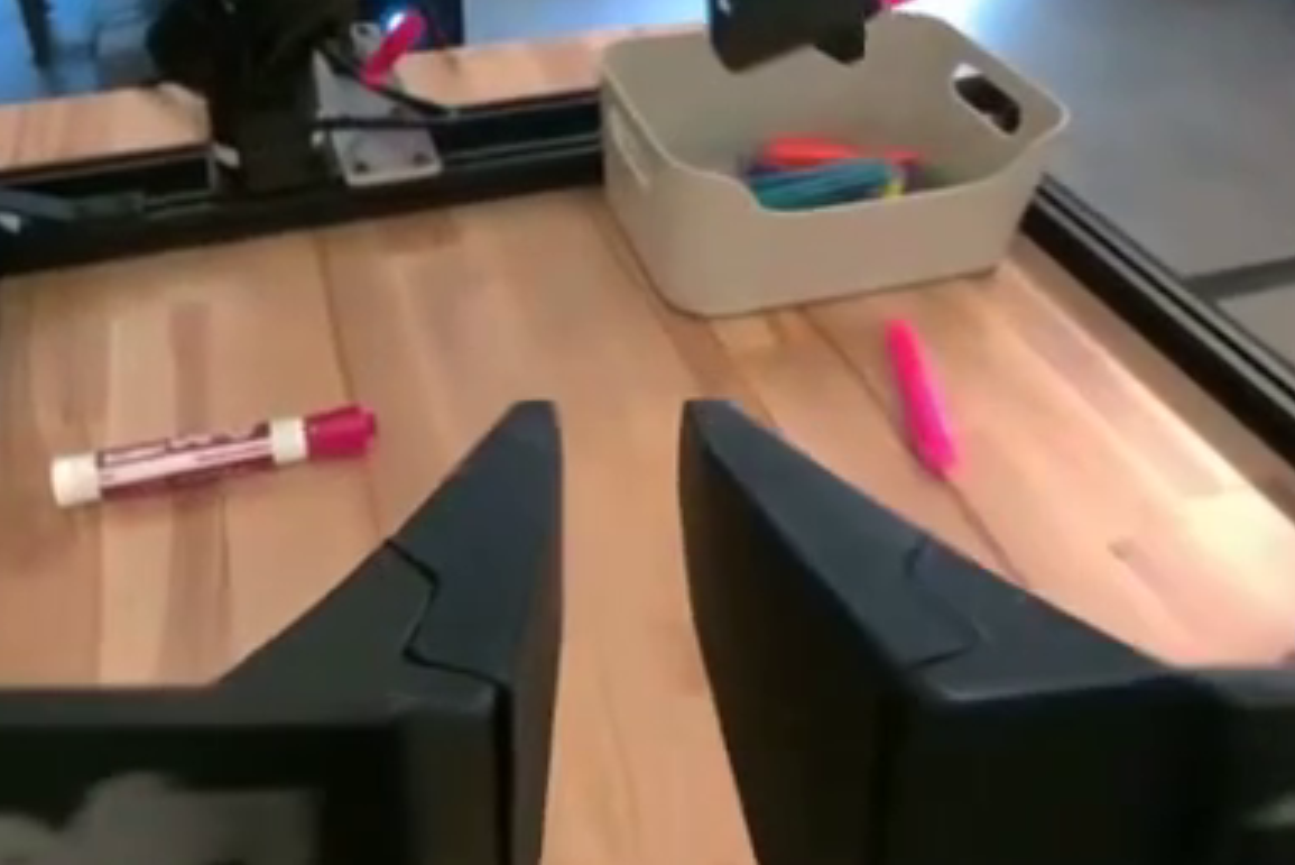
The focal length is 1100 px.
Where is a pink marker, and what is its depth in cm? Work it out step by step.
Pixel: (156, 466)
Opposite edges: (51, 486), (375, 427)
Size in the image = √((375 − 51)² + (486 − 427)²) = 329 px
Actual size ≈ 12.1 cm
Distance from the camera = focal length × actual size ÷ size in the image = 1100 × 12.1 ÷ 329 = 40.5 cm
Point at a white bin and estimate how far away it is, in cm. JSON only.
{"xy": [731, 257], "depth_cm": 48.0}
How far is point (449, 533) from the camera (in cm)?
7.5
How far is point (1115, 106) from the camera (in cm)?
243.1
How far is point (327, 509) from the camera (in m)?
0.41
